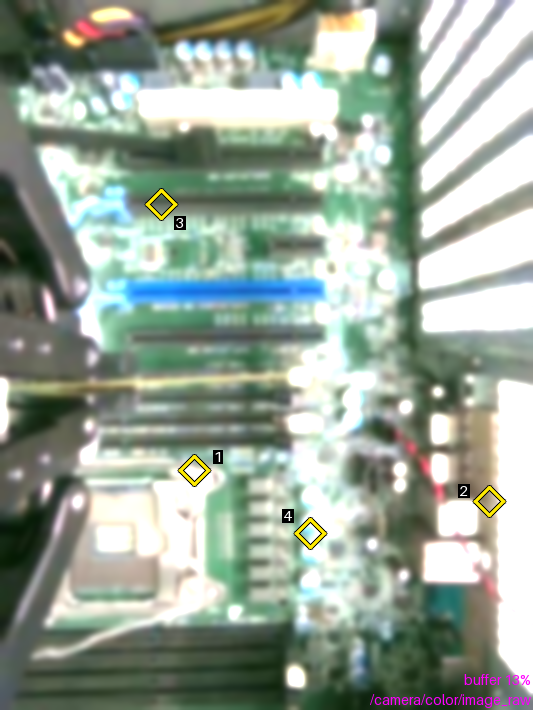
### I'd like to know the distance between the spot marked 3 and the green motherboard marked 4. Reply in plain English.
Between the spot marked 3 and the green motherboard marked 4, the distance is 0.169 meters.

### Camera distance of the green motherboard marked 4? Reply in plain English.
The estimated depth of the green motherboard marked 4 from the camera is 0.212 meters.

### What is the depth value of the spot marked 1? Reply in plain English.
In camera coordinates, the spot marked 1 has a depth of 0.208 meters.

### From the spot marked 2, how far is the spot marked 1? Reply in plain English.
distance from the spot marked 2 to the spot marked 1 is roughly 0.129 meters

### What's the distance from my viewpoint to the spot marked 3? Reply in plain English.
The spot marked 3 has a depth from the camera of 0.195 meters.

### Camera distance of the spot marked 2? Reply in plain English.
In camera coordinates, the spot marked 2 has a depth of 0.178 meters.

